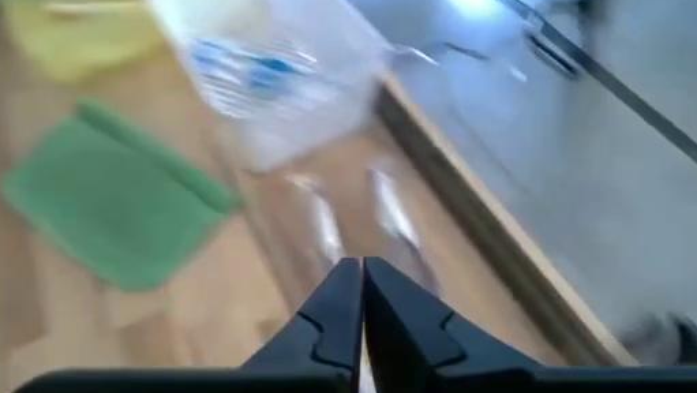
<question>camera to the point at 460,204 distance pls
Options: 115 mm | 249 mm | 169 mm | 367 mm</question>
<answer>367 mm</answer>
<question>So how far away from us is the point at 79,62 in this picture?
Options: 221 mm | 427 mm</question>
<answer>427 mm</answer>
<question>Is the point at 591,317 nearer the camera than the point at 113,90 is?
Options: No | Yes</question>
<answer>Yes</answer>
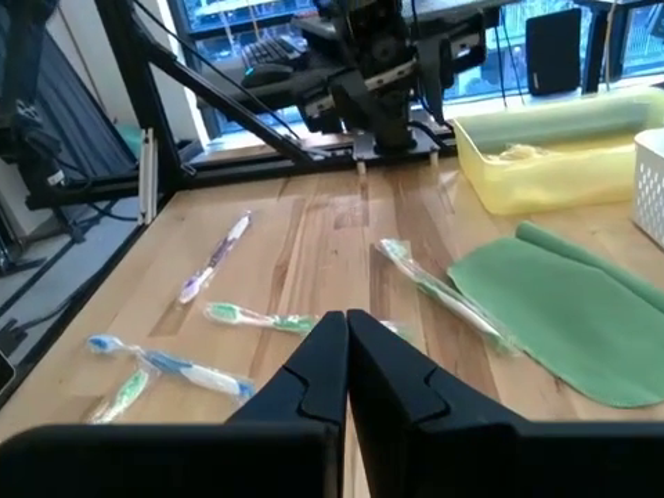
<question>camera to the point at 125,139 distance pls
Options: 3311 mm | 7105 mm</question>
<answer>3311 mm</answer>
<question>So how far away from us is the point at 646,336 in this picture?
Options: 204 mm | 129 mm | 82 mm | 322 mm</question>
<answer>322 mm</answer>
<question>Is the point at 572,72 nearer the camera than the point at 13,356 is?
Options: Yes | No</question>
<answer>No</answer>
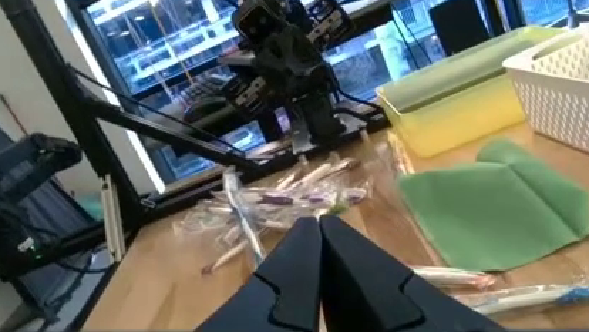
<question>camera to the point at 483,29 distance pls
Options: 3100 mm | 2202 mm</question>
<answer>3100 mm</answer>
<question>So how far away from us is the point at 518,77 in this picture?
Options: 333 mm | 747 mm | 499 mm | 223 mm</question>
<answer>499 mm</answer>
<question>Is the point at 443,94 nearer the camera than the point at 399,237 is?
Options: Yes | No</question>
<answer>No</answer>
